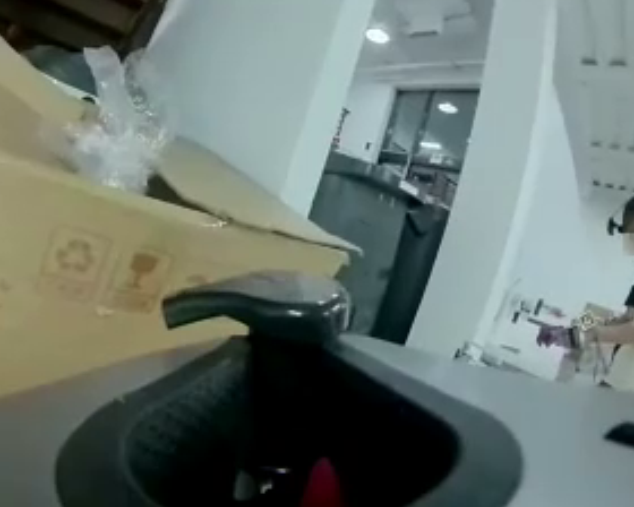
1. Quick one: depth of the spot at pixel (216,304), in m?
The camera is 0.103 m from the spot at pixel (216,304).
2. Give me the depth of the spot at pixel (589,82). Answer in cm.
Estimated at 235.2 cm.
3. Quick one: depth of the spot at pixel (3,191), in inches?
Roughly 7.7 in.
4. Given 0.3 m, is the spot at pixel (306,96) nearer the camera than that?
nope
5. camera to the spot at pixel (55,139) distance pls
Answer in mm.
Maybe 267 mm.
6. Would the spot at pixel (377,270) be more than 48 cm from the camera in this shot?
yep
